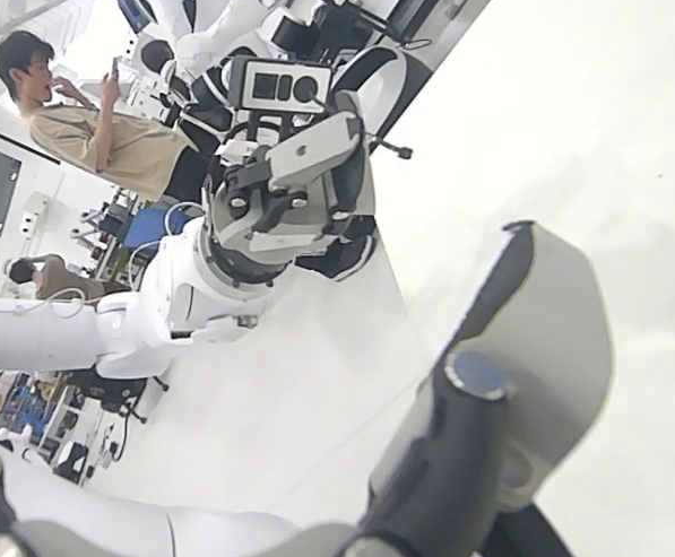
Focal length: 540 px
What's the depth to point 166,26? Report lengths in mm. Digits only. 1437
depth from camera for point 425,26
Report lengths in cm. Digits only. 235.8
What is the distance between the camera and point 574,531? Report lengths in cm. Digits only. 30.0
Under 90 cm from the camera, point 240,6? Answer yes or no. no
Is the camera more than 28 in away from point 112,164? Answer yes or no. yes
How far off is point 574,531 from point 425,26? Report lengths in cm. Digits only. 242.4
